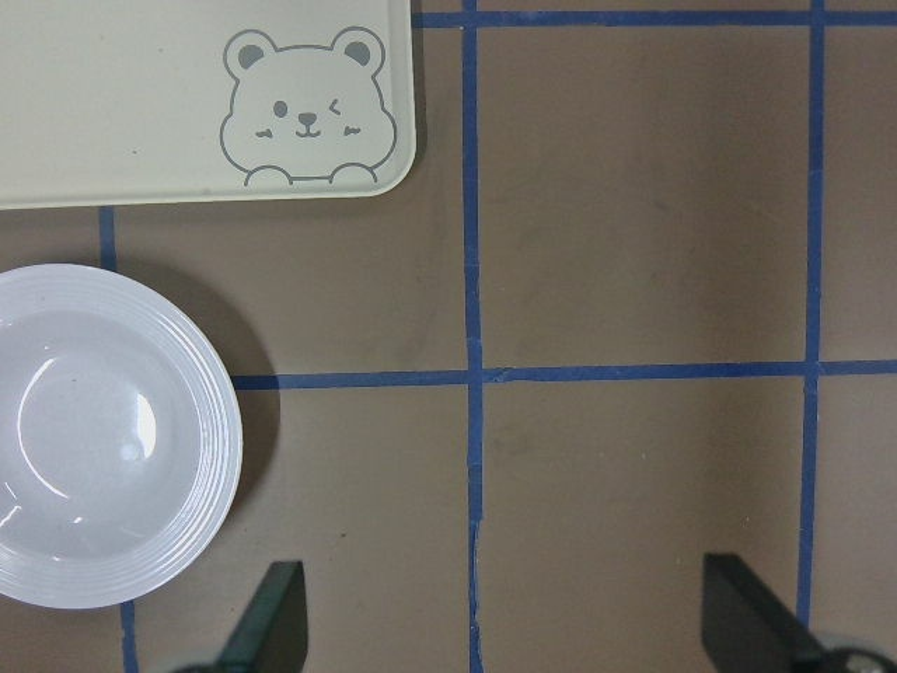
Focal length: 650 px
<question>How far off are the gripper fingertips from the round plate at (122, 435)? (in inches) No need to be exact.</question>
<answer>15 in</answer>
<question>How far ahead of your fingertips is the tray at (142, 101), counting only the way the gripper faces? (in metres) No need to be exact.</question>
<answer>0.29 m</answer>
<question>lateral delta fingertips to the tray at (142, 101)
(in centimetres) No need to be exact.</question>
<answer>Left: 22 cm</answer>
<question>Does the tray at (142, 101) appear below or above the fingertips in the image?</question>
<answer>Above</answer>
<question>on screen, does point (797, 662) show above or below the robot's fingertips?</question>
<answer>Below</answer>
